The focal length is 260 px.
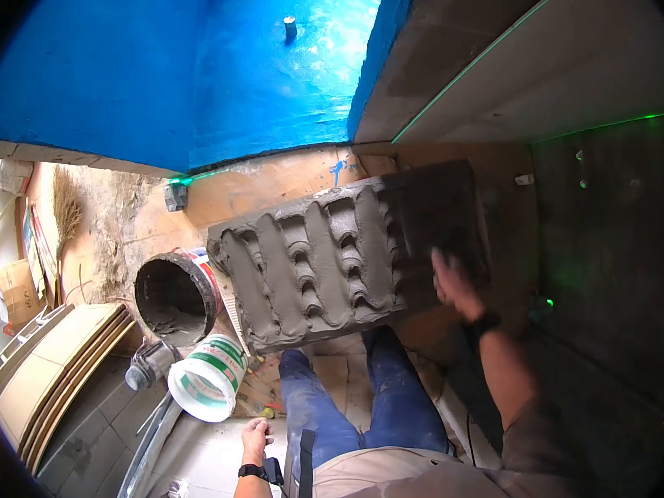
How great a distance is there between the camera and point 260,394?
42.32 inches

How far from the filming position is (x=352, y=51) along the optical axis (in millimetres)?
885

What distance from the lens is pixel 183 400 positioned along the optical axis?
2.512ft

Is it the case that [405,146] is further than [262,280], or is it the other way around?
[405,146]

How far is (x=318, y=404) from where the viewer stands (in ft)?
2.047

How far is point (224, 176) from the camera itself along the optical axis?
3.102 ft

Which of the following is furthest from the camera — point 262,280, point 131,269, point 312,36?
point 131,269

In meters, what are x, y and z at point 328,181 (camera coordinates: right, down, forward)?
(-0.016, -0.255, 0.954)

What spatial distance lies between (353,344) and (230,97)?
1.195 m

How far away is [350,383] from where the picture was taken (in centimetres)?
108.9

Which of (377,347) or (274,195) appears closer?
(377,347)

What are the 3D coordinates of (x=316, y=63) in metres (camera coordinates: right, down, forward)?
(-0.079, -0.796, 0.893)

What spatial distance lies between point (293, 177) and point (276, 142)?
0.155m

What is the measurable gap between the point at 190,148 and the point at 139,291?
613 mm

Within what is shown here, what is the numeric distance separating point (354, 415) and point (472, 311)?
1.041m

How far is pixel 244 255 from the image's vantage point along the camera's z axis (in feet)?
2.080

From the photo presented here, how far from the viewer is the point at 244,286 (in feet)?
2.114

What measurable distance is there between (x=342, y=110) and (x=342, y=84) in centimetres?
13.3

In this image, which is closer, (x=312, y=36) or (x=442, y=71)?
(x=442, y=71)

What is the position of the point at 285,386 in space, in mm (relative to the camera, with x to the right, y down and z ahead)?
(-163, 461, 764)

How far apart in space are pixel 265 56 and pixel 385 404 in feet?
4.560

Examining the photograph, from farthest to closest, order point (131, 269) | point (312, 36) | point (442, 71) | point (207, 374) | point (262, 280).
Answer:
point (131, 269), point (312, 36), point (207, 374), point (262, 280), point (442, 71)

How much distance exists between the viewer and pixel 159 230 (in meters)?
0.966
